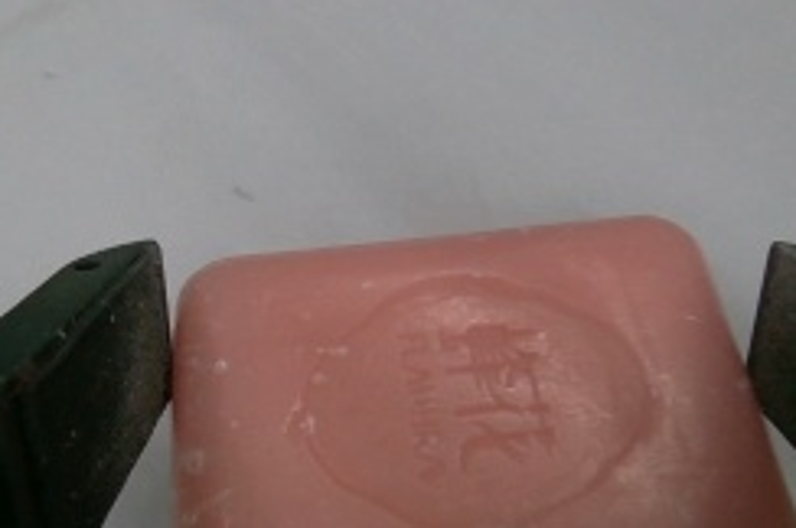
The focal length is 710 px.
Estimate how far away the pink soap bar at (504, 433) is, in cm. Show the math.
Actual span: about 6.6 cm
Endpoints: (179, 466), (753, 408)
Apparent span = sqrt((753 - 179)^2 + (466 - 408)^2) = 577 px
Distance from the camera = focal length * actual span / apparent span = 710 * 6.6 / 577 = 8.1 cm
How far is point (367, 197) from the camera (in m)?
0.139
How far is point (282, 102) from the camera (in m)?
0.150
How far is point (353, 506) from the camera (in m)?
0.072
